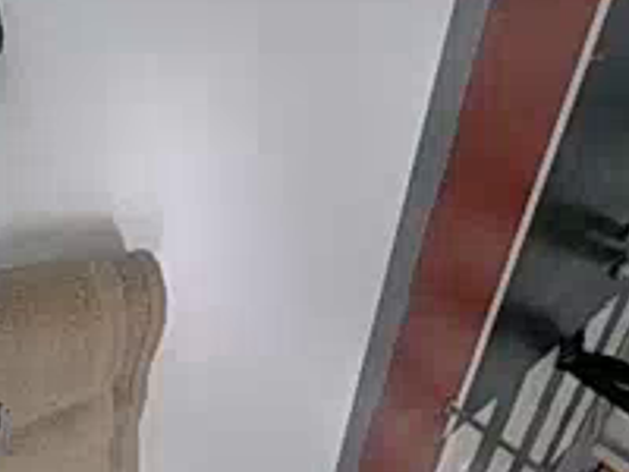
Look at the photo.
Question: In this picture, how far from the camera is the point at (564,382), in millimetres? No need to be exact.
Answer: 5521

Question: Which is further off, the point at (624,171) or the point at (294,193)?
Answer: point at (624,171)

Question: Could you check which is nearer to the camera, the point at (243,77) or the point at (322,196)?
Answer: point at (243,77)

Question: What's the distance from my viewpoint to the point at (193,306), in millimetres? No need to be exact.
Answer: 384

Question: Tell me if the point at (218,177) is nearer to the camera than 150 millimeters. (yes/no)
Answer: No

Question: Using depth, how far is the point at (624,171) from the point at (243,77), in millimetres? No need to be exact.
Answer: 4252

